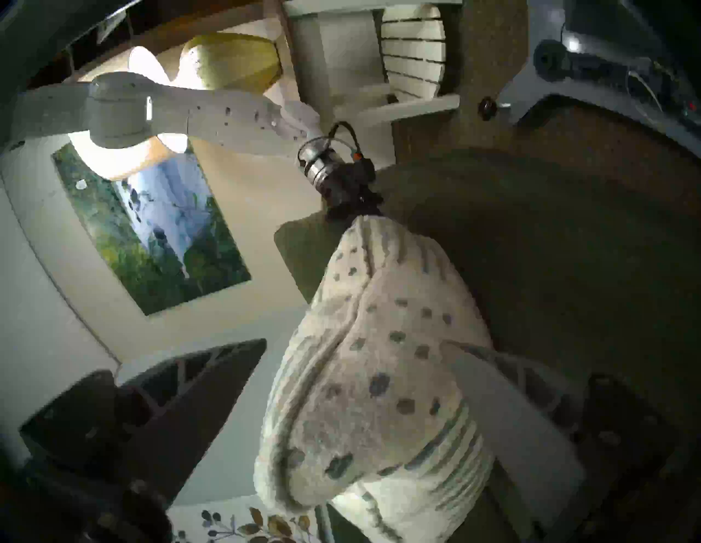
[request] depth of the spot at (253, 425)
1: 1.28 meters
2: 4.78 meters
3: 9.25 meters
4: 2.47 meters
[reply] 1
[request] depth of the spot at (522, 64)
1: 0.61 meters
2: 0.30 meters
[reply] 1
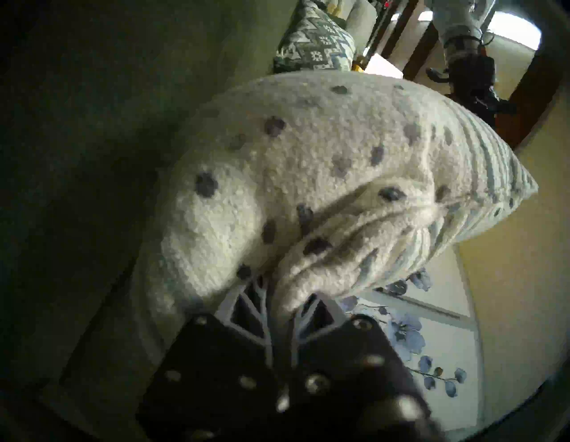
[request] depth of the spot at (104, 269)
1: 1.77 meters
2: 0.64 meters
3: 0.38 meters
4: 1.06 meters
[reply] 3
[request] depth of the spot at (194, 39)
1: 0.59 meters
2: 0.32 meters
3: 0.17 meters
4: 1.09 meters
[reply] 2
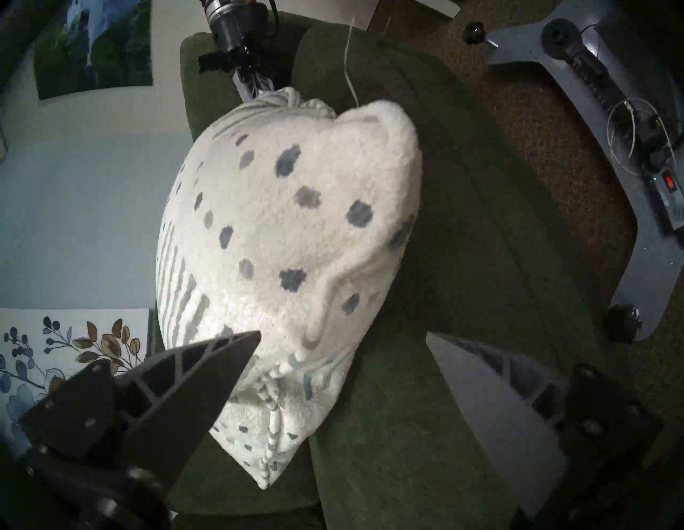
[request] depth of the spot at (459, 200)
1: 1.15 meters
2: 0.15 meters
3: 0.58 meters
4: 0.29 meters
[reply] 4
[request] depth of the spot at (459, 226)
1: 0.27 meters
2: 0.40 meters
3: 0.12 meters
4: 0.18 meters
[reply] 1
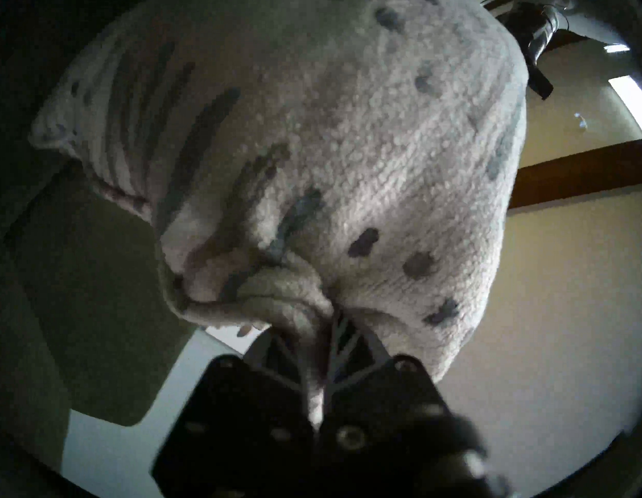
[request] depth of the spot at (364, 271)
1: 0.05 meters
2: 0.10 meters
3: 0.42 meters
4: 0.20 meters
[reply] 2
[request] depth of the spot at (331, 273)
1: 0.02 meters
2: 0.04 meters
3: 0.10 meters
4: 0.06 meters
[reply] 3
